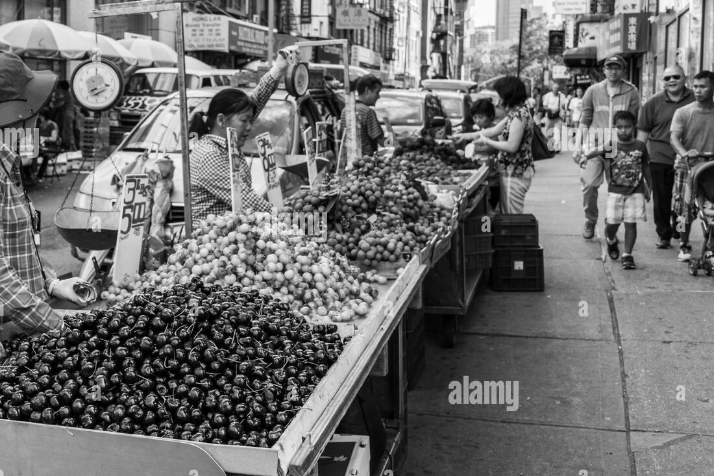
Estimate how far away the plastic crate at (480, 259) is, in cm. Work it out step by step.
Edge pixels: (465, 263), (492, 258)
Physical size ≈ 24.9 cm
Size in pixels = sqrt((492 - 465)^2 + (263 - 258)^2) = 27 px
Focal length ≈ 890 px
Distance from the camera = focal length * physical size / size in pixels = 890 * 24.9 / 27 = 820.8 cm
